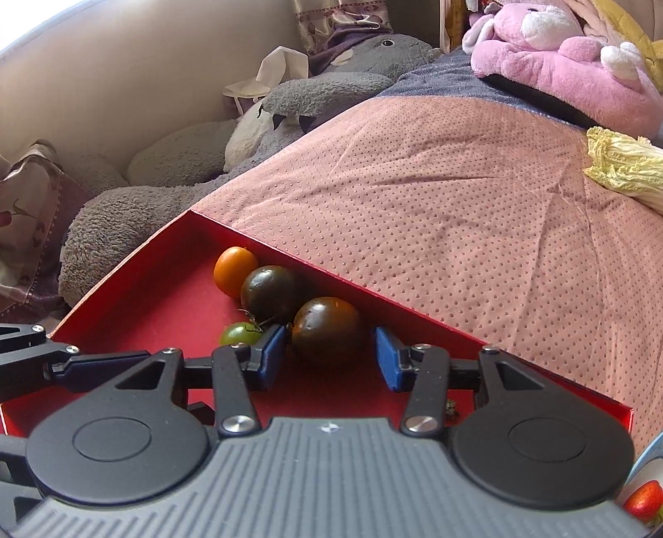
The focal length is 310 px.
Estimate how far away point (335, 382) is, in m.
0.16
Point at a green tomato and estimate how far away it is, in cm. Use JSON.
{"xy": [240, 333], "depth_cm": 13.7}
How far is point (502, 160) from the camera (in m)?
0.27
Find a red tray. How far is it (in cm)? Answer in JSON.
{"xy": [158, 298], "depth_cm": 20.9}
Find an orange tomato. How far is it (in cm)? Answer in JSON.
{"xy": [234, 271], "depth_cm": 18.6}
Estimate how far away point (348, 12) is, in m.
1.01
